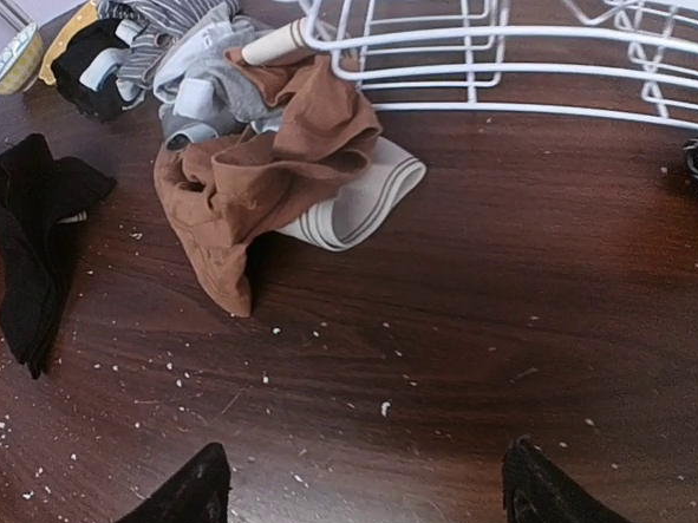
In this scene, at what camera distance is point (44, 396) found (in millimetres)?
230

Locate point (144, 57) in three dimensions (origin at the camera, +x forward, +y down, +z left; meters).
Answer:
(0.262, -0.161, 0.164)

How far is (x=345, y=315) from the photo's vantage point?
194 millimetres

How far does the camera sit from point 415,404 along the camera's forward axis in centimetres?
17.2

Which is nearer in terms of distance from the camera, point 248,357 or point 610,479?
point 610,479

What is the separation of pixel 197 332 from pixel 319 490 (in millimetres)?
107

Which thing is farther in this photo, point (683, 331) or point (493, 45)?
point (493, 45)

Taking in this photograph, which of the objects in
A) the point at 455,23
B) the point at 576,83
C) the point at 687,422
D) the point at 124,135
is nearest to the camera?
the point at 687,422

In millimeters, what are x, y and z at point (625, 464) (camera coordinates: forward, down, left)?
(137, 94, -125)

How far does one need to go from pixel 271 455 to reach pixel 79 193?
0.735 feet

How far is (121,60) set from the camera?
0.26m

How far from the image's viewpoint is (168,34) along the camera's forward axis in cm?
25.7

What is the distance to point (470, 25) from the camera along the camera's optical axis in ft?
0.74

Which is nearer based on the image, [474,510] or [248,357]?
[474,510]

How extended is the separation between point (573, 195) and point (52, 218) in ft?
1.07

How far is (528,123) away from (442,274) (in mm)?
101

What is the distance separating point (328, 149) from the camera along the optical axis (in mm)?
165

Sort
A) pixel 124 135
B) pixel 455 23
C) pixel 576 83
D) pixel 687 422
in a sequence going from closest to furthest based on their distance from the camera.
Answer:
pixel 687 422, pixel 576 83, pixel 455 23, pixel 124 135

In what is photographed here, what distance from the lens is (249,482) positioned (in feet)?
0.59

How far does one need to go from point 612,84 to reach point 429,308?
0.18 meters

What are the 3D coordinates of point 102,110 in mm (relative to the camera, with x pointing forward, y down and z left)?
(281, -127, 211)

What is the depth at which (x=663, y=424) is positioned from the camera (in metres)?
0.14

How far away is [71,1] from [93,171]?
1.654ft
